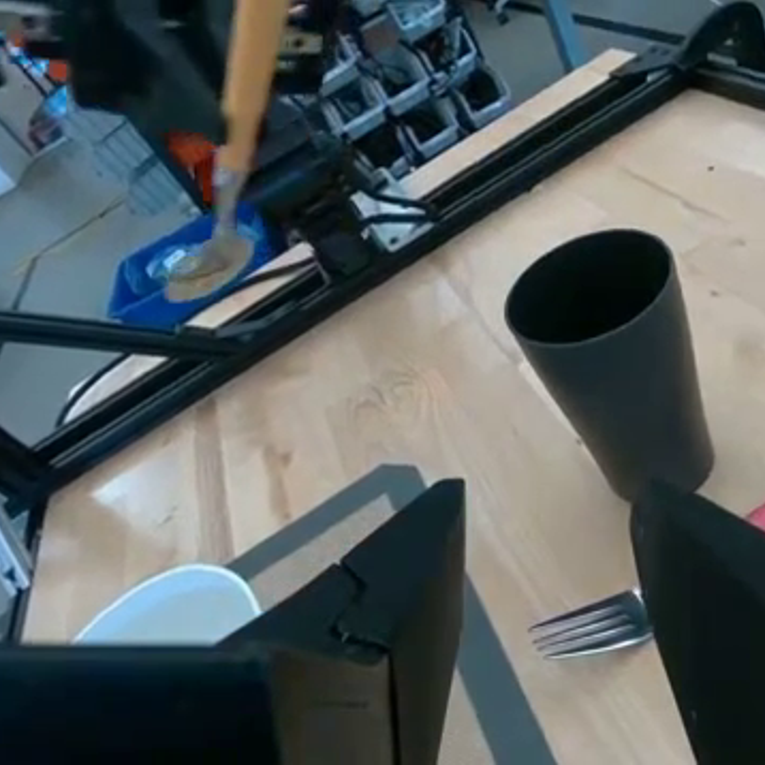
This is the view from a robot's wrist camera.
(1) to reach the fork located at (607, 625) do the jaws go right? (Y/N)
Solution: Y
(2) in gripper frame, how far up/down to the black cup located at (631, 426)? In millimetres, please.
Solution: 73mm down
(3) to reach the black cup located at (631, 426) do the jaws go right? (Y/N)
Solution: Y
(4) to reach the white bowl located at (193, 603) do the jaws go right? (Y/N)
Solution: N
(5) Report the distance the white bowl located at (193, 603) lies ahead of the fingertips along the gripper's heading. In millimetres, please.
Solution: 213mm
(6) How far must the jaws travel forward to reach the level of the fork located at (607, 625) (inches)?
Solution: 6.7in
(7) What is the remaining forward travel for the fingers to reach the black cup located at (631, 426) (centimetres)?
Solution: 19.3cm
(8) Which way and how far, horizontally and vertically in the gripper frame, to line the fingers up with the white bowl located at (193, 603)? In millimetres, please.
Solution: 166mm left, 187mm down
